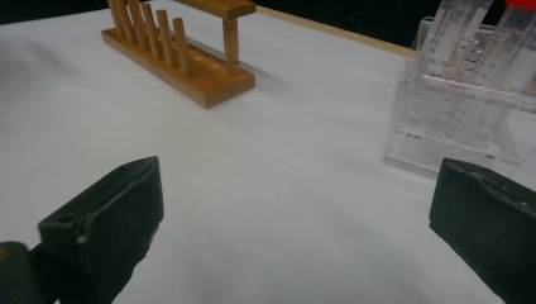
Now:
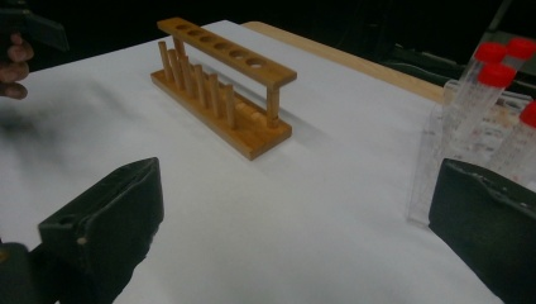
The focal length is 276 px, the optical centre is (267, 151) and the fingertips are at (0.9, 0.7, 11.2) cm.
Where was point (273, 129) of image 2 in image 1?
[234, 77]
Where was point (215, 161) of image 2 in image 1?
[165, 110]
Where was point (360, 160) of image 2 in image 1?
[331, 107]
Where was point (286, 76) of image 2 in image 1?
[243, 5]
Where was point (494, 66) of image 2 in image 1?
out of view
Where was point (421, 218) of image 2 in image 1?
[398, 157]
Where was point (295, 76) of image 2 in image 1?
[253, 9]
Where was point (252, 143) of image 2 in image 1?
[208, 89]
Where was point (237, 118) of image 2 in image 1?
[192, 66]
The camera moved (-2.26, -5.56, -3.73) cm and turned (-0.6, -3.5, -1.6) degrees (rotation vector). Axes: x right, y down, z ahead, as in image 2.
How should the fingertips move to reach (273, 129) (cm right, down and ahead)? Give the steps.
Match in image 1: (234, 77)
Lens distortion: small
Without the rotation = (234, 77) rotated by (0.6, 3.5, 1.6) degrees = (253, 74)
Disparity in y = 74 - 129 = -55 px
Pixels from centre = 74 - 151 = -77 px
Depth = (focal length * move down - pixels from centre * move ahead) / disparity = (276 * (-5.56) - (-77) * (-3.73)) / (-55) = (-1534.56 - 287.21) / (-55) = -1821.77 / (-55) = 33.1 cm
Right of the camera = (x - centre x) * depth / focal length = (273 - 267) * 33.1 / 276 = 0.7 cm
Down from the camera = (y - centre y) * depth / focal length = (129 - 151) * 33.1 / 276 = -2.6 cm
From the fingertips = (right, down, depth) - fingertips = (0.7, -2.6, 33.1) - (0.9, 0.7, 11.2) = (-0.2, -3.3, 21.9) cm
If I closed now, would that point be between the fingertips? no
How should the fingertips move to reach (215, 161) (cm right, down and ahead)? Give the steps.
Match in image 1: (165, 110)
Lens distortion: small
Without the rotation = (165, 110) rotated by (0.6, 3.5, 1.6) degrees = (185, 105)
Disparity in y = 105 - 161 = -56 px
Pixels from centre = 105 - 151 = -46 px
Depth = (focal length * move down - pixels from centre * move ahead) / disparity = (276 * (-5.56) - (-46) * (-3.73)) / (-56) = (-1534.56 - 171.58) / (-56) = -1706.14 / (-56) = 30.5 cm
Right of the camera = (x - centre x) * depth / focal length = (215 - 267) * 30.5 / 276 = -5.7 cm
Down from the camera = (y - centre y) * depth / focal length = (161 - 151) * 30.5 / 276 = 1.1 cm
From the fingertips = (right, down, depth) - fingertips = (-5.7, 1.1, 30.5) - (0.9, 0.7, 11.2) = (-6.6, 0.4, 19.3) cm
If I closed now, would that point be between the fingertips? no
